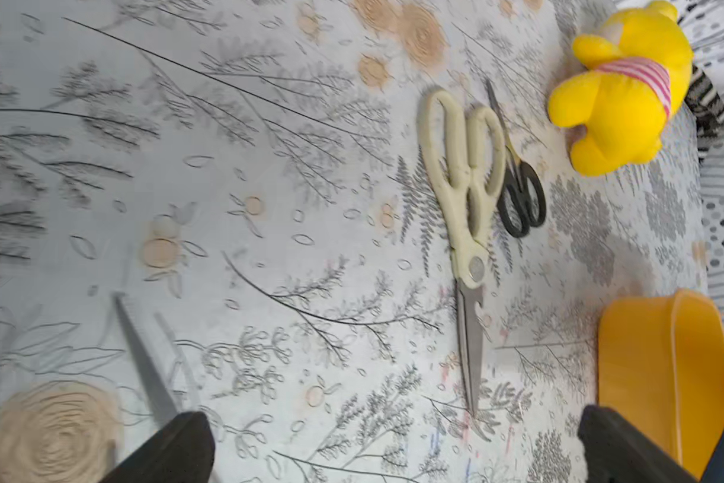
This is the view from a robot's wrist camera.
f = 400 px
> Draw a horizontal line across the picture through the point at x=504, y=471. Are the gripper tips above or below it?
In the picture, the gripper tips are above the point at x=504, y=471.
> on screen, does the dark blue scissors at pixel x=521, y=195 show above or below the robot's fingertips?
In the picture, the dark blue scissors at pixel x=521, y=195 is above the robot's fingertips.
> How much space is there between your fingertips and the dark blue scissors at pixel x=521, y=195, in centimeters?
Around 24.7 cm to the dark blue scissors at pixel x=521, y=195.
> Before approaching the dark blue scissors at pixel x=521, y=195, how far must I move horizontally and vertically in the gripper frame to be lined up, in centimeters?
In the gripper's frame, pointing the fingers straight at the dark blue scissors at pixel x=521, y=195 calls for a shift of 10.4 cm right and 5.1 cm down.
